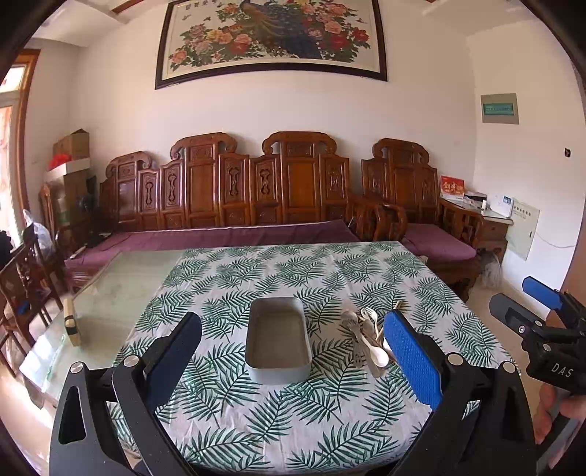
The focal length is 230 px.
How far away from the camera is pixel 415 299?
58.6cm

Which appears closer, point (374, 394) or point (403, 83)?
point (374, 394)

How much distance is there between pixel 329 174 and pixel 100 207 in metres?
1.948

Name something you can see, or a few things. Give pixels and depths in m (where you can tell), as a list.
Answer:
- leaf-print tablecloth (293, 421): 0.294 m
- table (110, 293): 0.587 m
- small pale block (71, 322)
- grey metal tin (277, 339): 0.474 m

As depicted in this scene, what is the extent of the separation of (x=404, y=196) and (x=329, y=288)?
1278 mm

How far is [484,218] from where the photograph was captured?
1088mm

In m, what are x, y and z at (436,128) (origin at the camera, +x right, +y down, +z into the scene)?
(1.216, -1.020, 1.416)

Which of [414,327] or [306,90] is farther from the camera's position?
[306,90]

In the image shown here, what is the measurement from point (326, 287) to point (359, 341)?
22.6 cm

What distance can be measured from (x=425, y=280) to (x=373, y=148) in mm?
1189

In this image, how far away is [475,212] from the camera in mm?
1116

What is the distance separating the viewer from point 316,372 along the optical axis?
393mm

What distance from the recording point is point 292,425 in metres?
0.287

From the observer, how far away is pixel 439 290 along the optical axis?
24.17 inches

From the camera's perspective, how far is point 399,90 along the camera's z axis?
1.308 meters

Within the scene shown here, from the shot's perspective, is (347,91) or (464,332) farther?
(347,91)

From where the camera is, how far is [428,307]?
547mm

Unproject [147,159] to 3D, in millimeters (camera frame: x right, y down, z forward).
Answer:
(-1130, -699, 1386)
